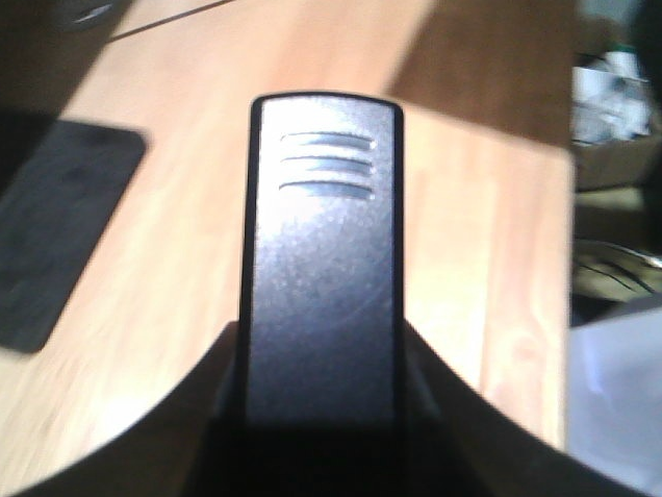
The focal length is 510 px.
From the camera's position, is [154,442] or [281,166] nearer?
[154,442]

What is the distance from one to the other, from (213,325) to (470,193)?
0.608 ft

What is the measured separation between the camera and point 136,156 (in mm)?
401

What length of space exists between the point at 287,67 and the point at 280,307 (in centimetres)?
37.7

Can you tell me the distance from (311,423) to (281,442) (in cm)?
1.0

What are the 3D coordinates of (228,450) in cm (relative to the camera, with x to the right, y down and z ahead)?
(-1.4, 2.6, 6.9)

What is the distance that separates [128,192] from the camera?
1.264 ft

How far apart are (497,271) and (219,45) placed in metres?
0.315

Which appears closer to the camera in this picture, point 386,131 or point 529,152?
point 386,131

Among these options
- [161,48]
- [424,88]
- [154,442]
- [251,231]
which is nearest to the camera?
[154,442]

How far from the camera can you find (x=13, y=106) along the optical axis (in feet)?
1.479

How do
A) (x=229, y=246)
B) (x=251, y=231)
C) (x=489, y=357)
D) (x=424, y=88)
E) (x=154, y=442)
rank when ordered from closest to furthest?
(x=154, y=442) → (x=251, y=231) → (x=489, y=357) → (x=229, y=246) → (x=424, y=88)

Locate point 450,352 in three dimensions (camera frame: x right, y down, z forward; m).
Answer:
(0.067, 0.059, 0.296)

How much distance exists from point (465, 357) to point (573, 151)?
15.9 centimetres

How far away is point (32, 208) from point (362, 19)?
0.312 meters

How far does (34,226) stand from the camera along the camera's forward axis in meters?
0.377

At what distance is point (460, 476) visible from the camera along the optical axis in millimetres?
63

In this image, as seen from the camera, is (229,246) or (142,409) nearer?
(142,409)

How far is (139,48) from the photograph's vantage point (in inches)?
18.51

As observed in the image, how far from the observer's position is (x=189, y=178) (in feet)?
1.256

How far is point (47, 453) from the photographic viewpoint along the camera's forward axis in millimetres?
303

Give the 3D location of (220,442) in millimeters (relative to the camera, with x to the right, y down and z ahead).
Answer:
(-15, 27, 72)

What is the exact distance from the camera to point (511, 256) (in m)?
0.317
